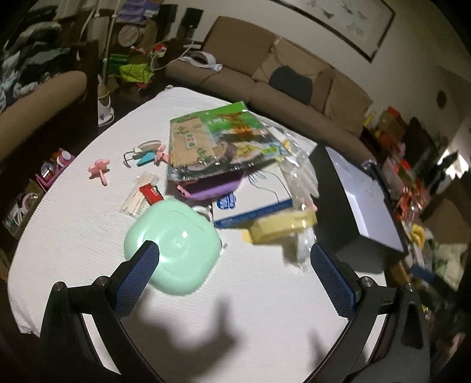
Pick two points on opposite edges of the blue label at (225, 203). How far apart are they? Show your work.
Physical size ≈ 3.2 cm
Edge pixels: (218, 208), (235, 198)
Size in pixels = √((235 - 218)² + (208 - 198)²) = 20 px
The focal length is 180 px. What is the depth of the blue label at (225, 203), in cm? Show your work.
Depth = focal length × physical size / size in pixels = 180 × 3.2 / 20 = 28.8 cm
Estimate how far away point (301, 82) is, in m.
1.275
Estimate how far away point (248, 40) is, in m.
1.178
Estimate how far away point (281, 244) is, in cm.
32.8
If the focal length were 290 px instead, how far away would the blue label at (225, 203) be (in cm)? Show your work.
Depth = focal length × physical size / size in pixels = 290 × 3.2 / 20 = 46.4 cm
